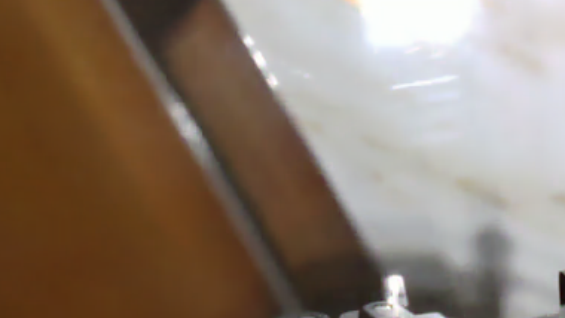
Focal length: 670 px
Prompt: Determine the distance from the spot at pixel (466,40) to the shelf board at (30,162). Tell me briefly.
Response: Looks like 32.9 centimeters.

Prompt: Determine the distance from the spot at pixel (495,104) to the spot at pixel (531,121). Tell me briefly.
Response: Looks like 2.8 centimeters.

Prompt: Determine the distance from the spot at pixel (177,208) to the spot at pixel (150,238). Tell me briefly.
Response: Looks like 1.3 centimeters.

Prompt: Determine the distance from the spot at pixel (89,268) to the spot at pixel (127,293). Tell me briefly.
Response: Looks like 1.5 centimeters.

